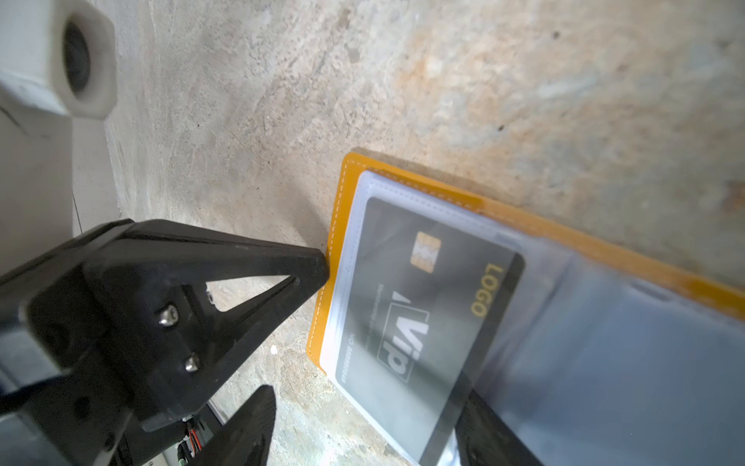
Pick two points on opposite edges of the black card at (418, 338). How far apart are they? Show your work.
True size ≈ 5.9 cm
Endpoints: (346, 311), (481, 363)
Size in the image = √((481 - 346)² + (363 - 311)²) = 145 px
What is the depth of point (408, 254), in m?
0.10
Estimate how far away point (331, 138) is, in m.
0.12
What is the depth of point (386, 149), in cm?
10.2
